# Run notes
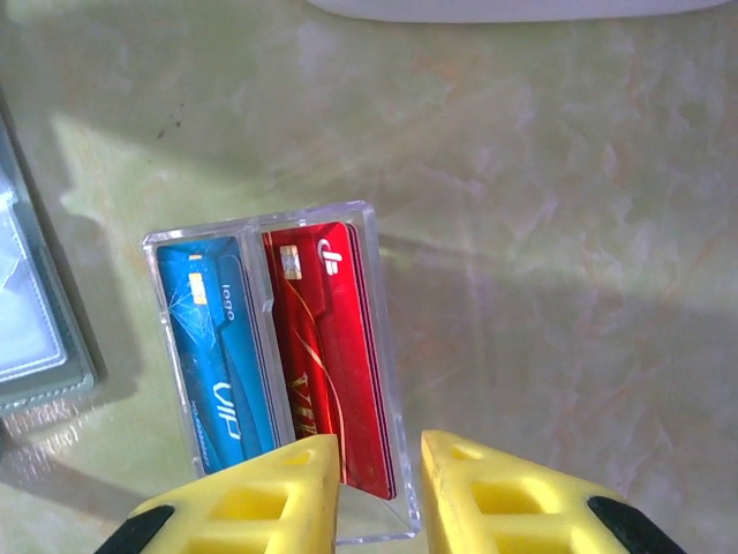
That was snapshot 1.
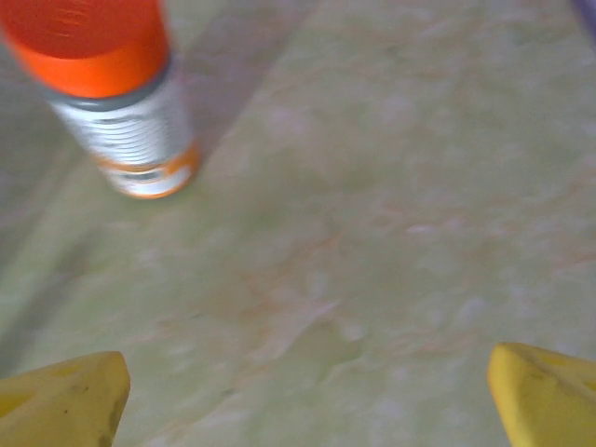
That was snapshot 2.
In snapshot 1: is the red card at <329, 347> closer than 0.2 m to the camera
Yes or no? yes
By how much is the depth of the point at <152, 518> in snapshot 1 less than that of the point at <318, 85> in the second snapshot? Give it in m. 0.194 m
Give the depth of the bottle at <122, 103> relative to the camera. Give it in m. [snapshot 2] 0.132 m
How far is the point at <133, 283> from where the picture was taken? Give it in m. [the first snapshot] 0.176 m
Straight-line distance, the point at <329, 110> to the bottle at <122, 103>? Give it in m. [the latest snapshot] 0.148 m
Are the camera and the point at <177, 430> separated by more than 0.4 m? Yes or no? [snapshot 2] no
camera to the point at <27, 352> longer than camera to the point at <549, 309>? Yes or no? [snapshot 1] no
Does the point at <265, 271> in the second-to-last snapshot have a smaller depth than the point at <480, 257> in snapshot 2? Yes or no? yes
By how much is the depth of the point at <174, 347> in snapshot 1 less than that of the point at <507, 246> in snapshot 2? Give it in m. 0.052 m
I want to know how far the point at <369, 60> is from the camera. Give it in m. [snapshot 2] 0.269 m
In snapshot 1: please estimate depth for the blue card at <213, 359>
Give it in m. 0.155 m
